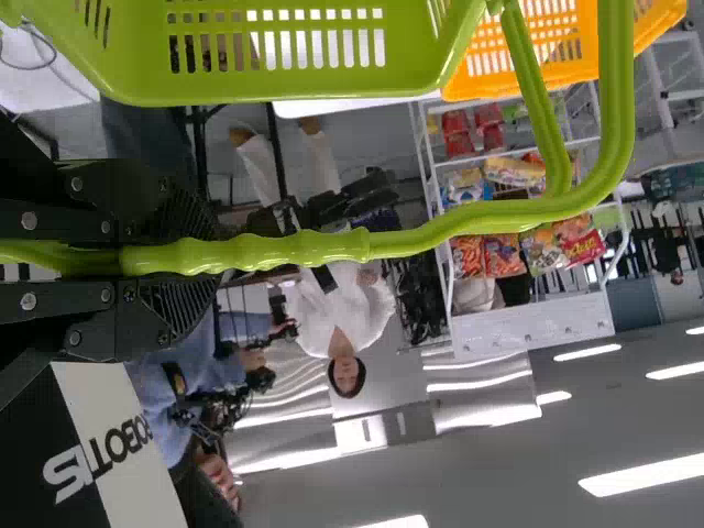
Looking at this photo, what's the depth of pixel [583, 439]? I need it in m. No need to be exact. The depth is 4.0 m.
Depth reading at pixel [427, 427]? I need it in m. No need to be exact. Looks like 3.9 m.
What's the depth to pixel [264, 466]? I need it in m. No need to be exact. It's about 3.9 m away.
does pixel [570, 496] exceed 5.6 m in distance from the camera No.
Compute the depth of pixel [284, 417] in camera coordinates. I need it in m. No need to be exact. It's about 3.9 m away.
Checking: how far is pixel [419, 195] from my camera right now? I need it in m. No need to be exact. I'd estimate 4.2 m.
